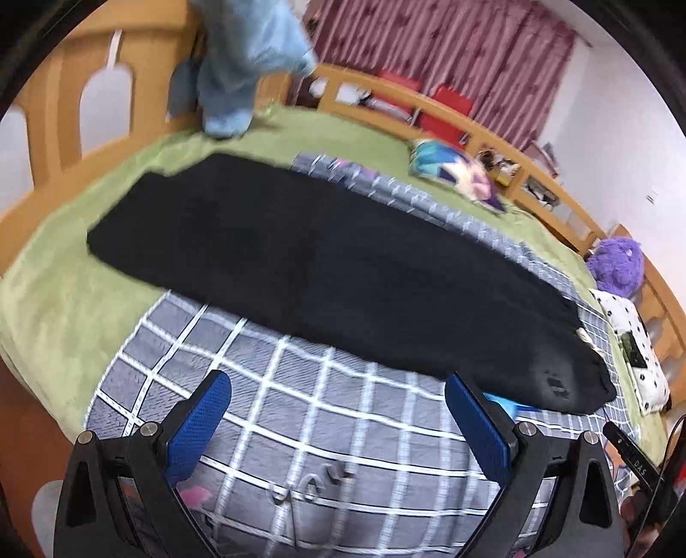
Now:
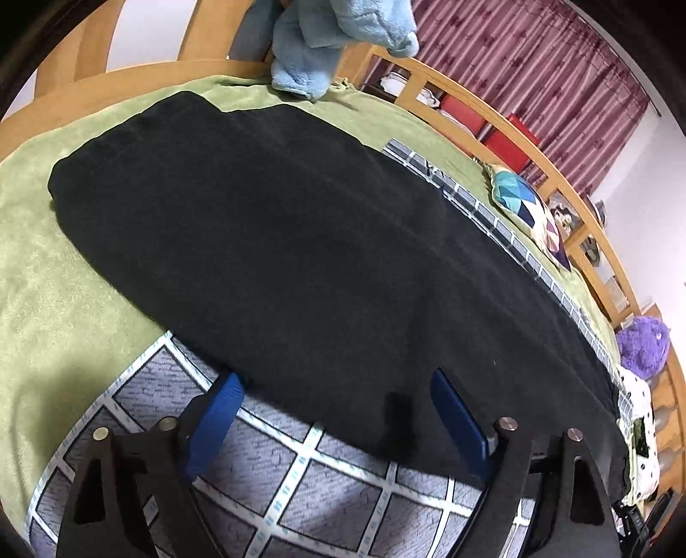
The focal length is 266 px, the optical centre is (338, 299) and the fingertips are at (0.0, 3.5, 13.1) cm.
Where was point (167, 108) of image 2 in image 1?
[139, 186]
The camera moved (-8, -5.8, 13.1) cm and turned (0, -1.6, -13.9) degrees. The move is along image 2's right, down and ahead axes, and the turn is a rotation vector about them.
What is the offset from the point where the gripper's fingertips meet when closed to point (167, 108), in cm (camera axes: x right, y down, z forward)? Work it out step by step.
In image 1: (139, 186)
Lens distortion: too large to triangulate
Depth by eye ~ 13.7 cm
Right of the camera ~ -13.7 cm
Down from the camera ~ -15.3 cm
From the fingertips = (right, down, depth) - fingertips = (-13.7, -15.3, 13.7) - (0.0, 3.5, 13.1) = (-13.7, -18.8, 0.6) cm
Between the fingers? no
